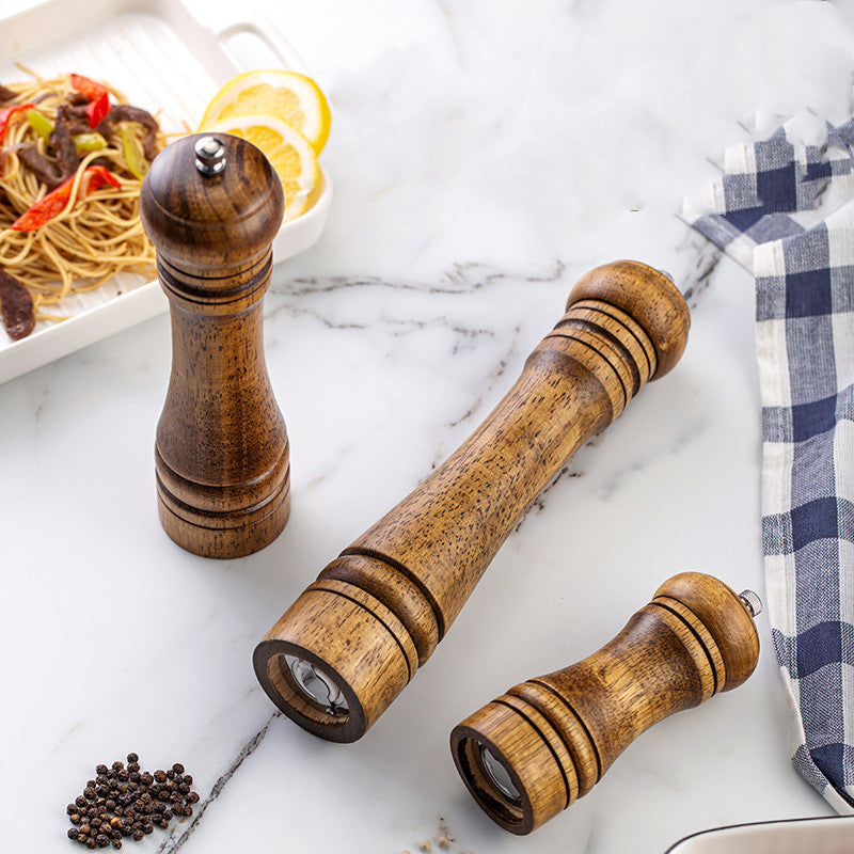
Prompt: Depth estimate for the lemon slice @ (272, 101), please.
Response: 0.904 metres

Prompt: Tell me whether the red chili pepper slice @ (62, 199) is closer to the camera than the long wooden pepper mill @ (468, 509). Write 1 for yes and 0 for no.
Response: 0

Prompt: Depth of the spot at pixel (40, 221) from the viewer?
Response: 0.891 metres

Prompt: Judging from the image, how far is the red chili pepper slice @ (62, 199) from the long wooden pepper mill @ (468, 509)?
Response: 0.302 metres

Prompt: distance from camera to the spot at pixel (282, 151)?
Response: 0.896 metres

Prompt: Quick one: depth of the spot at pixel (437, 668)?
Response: 0.789 metres

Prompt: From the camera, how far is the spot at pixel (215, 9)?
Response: 1.016 metres

